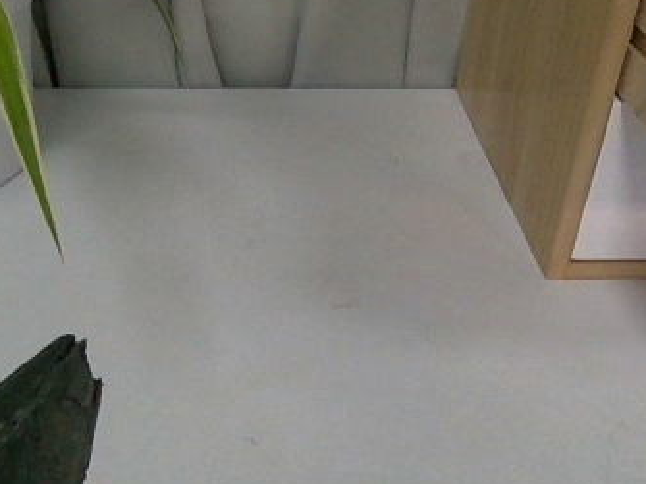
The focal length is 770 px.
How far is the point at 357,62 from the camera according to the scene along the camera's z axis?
0.635 metres

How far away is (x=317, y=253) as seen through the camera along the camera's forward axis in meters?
0.459

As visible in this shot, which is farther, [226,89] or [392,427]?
[226,89]

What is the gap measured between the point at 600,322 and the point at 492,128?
18.4 centimetres

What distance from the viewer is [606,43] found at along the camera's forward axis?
14.03 inches

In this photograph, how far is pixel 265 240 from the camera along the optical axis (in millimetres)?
469

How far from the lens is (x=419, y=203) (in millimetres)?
508

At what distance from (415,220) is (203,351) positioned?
17.2 centimetres

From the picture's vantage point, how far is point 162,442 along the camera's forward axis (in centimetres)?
33.6

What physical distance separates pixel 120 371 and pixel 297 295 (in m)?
0.104

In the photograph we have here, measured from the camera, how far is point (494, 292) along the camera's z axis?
17.00 inches

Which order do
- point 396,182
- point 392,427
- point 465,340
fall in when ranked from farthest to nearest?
point 396,182 → point 465,340 → point 392,427

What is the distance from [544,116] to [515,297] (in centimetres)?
10.6

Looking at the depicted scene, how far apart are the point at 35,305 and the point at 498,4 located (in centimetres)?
35.4

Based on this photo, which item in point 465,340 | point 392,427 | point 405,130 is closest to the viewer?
point 392,427

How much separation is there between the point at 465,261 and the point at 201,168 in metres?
0.198

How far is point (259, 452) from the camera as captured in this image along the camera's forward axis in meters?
0.334

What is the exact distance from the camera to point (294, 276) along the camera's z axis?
43.8 cm

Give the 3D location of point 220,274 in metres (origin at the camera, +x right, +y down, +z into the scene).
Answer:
(-0.058, 0.018, 0.438)

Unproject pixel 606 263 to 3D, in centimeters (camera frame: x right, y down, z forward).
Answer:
(16.1, 1.2, 43.5)

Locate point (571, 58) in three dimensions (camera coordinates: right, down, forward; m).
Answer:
(0.129, -0.095, 0.395)

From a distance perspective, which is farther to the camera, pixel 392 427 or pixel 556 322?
pixel 556 322

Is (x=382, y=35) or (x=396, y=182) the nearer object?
(x=396, y=182)
